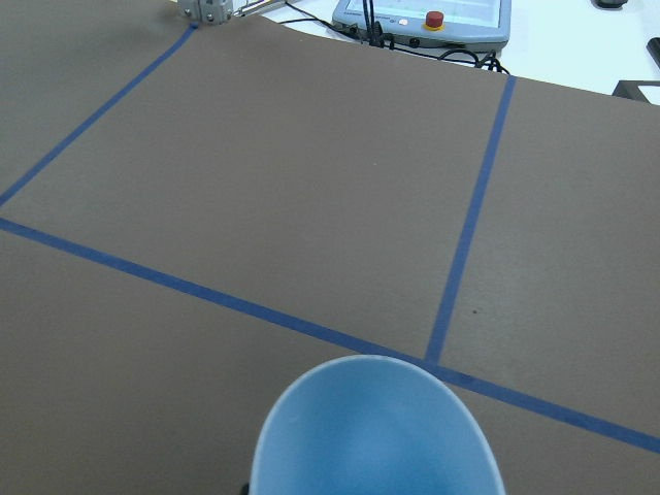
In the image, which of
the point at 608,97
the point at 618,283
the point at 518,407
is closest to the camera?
the point at 518,407

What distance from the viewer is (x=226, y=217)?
1.350 ft

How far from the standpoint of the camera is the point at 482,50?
773 millimetres

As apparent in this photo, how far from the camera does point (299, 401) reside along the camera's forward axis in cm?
16.8

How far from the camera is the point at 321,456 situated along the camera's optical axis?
0.172m

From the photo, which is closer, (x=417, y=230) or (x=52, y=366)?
(x=52, y=366)

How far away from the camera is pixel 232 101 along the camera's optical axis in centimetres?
52.2

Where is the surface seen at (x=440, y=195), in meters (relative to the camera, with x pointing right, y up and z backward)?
(0.100, 0.045, -0.430)

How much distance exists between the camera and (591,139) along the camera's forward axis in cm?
48.3

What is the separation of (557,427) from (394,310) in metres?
0.127

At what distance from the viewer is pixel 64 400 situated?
307mm

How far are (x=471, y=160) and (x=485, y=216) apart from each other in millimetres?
74

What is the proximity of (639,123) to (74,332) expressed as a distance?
569 millimetres

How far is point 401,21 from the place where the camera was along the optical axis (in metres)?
0.794

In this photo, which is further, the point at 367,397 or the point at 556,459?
the point at 556,459

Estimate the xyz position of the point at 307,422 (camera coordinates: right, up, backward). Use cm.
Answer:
(-0.8, -6.3, -17.0)

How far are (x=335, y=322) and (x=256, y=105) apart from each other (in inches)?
11.10

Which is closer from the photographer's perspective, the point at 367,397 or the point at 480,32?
the point at 367,397

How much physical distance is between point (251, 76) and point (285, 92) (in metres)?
0.052

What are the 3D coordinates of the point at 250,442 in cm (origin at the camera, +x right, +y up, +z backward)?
(-4.9, -12.0, -29.0)

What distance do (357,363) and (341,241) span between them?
0.227 meters

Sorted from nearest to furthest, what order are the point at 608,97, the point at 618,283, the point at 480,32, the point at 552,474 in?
the point at 552,474
the point at 618,283
the point at 608,97
the point at 480,32

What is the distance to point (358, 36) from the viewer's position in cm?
79.5
